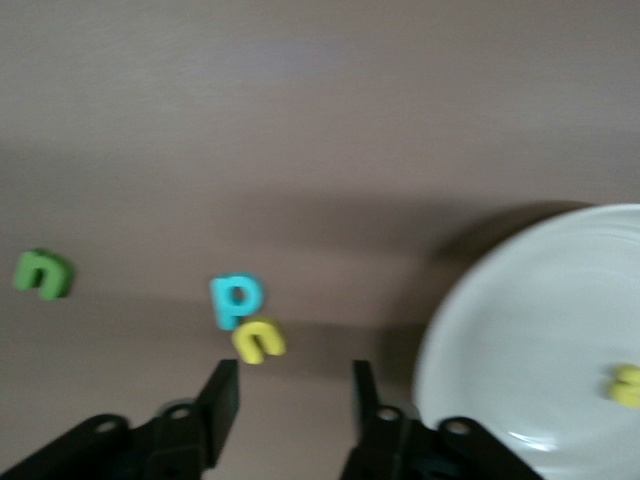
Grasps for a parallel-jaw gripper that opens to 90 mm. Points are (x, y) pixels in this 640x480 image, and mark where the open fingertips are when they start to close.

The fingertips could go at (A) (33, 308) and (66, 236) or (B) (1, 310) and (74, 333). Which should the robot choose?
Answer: A

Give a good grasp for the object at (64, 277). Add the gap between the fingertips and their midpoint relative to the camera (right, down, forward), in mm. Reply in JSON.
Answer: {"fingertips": [[8, 256], [88, 287]], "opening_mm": 46, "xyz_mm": [-154, 17, 215]}

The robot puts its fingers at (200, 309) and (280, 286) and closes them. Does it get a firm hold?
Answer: Yes

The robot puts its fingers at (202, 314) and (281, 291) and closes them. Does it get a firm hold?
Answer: Yes

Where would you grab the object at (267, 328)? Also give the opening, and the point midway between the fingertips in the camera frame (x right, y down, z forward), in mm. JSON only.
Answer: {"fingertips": [[207, 329], [285, 301]], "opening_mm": 49, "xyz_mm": [-44, 42, 222]}

